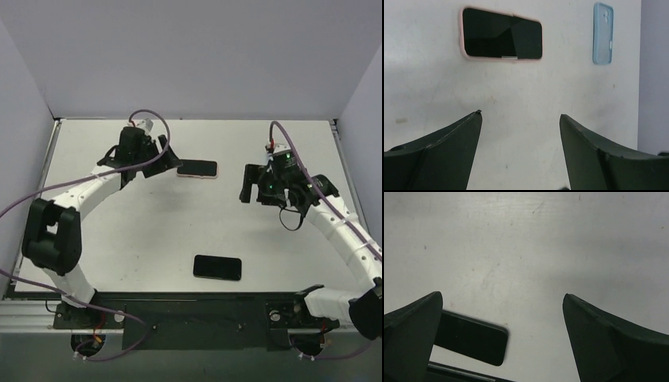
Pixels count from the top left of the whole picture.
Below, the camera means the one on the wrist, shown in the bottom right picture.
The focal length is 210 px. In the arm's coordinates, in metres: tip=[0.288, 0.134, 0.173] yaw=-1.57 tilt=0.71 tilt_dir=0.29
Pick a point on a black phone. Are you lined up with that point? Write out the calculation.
Black phone: pixel (471, 337)
Where the gripper would land if lowered straight down: (531, 262)
Error right in the image: about -0.099 m
Error up in the image: about -0.135 m
Image right, in the arm's axes = (cos(yaw), sin(yaw)) = (cos(-1.57), sin(-1.57)) = (0.001, -1.000)
Image up, in the arm's axes = (-sin(yaw), cos(yaw)) = (1.000, 0.001)
Move = error right * image right + error up * image up = -0.099 * (0.001, -1.000) + (-0.135) * (1.000, 0.001) = (-0.135, 0.099) m
Target = tip + move = (0.288, 0.134) + (-0.135, 0.099) = (0.153, 0.233) m
Distance to move = sqrt((-0.135)^2 + 0.099^2) = 0.167 m
Lined up (within 0.02 m)? 0.167 >= 0.02, so no
